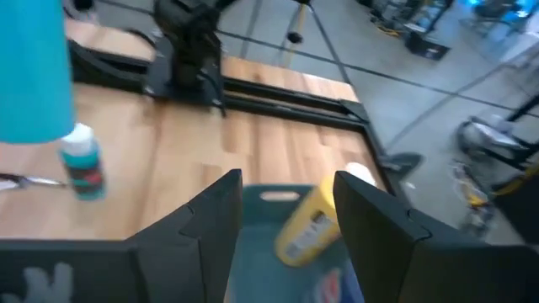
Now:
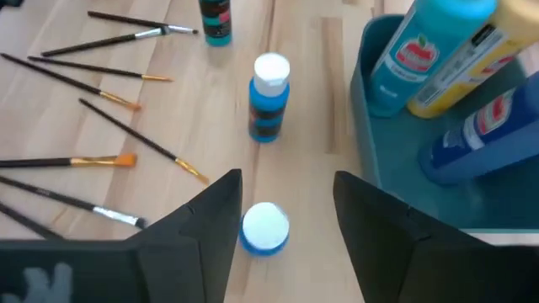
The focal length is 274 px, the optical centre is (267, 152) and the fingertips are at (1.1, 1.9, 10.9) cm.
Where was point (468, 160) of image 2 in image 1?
out of view
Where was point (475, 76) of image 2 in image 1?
[322, 242]
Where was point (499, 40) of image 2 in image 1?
[330, 222]
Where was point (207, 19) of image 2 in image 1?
[74, 180]
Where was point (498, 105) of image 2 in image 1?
[333, 284]
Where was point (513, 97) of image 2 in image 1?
[341, 280]
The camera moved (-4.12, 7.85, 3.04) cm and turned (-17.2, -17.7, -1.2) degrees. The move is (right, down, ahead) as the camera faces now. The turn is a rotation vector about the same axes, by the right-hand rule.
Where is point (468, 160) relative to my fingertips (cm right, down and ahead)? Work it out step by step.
Same point in image 1: out of view, so can't triangulate
Depth ≈ 22.9 cm
Right of the camera ≈ 17.1 cm
Down from the camera ≈ 0.6 cm
Offset = (right, down, depth) − fingertips = (17.1, 0.6, 22.9) − (1.1, 1.9, 10.9) = (16.0, -1.3, 12.0) cm
Between the fingers? no
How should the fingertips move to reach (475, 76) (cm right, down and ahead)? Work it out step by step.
Same point in image 1: (322, 242)
Lens distortion: small
Corrected for the turn = (322, 242) rotated by (17.2, 17.7, 1.2) degrees = (412, 163)
Shift in y = 163 − 76 = 87 px
Pixels from centre = 163 − 152 = 11 px
Depth = (focal length × move down − pixels from centre × move ahead) ÷ shift = (274 × 7.85 − 11 × 3.04) ÷ 87 = (2150.9 − 33.44) ÷ 87 = 2117.46 ÷ 87 = 24.3 cm
Right of the camera ≈ 18.7 cm
Down from the camera ≈ -6.9 cm
Offset = (right, down, depth) − fingertips = (18.7, -6.9, 24.3) − (1.1, 1.9, 10.9) = (17.6, -8.8, 13.4) cm
Between the fingers? no
